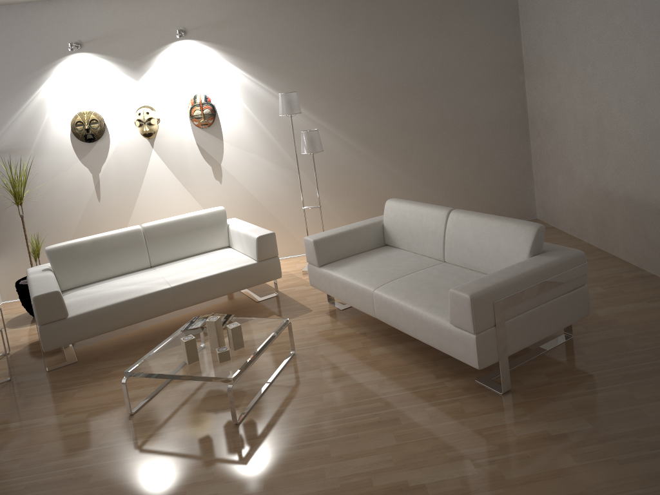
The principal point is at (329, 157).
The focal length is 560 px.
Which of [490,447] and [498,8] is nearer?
[490,447]

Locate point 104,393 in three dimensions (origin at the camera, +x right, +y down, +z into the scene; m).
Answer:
(-1.39, 1.45, 3.47)

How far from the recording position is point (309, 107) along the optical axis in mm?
5615

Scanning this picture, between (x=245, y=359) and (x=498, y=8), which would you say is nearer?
(x=245, y=359)

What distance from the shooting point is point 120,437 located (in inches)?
117

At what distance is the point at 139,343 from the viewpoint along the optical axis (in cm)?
414

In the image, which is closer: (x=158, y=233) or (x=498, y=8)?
(x=158, y=233)

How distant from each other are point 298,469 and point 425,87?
13.0ft

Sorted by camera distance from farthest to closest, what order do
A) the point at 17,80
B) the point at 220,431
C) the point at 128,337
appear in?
the point at 17,80
the point at 128,337
the point at 220,431

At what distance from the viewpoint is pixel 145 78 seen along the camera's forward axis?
17.8ft

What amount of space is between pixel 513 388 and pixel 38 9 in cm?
505

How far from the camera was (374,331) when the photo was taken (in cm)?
383

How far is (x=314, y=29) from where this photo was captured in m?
5.53

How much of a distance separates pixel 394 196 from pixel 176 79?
247cm

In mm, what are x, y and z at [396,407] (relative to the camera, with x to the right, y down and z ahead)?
(342, 1292, 2920)

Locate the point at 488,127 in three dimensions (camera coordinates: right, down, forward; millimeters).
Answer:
(1632, -308, 5823)

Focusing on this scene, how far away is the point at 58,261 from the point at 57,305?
0.66 metres

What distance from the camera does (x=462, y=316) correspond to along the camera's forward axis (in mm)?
2834

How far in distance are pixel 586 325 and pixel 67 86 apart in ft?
15.8

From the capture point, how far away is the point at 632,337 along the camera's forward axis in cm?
330

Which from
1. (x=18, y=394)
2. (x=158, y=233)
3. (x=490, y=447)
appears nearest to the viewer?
(x=490, y=447)

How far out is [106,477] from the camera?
2663 mm

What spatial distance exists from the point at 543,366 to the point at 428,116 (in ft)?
10.1
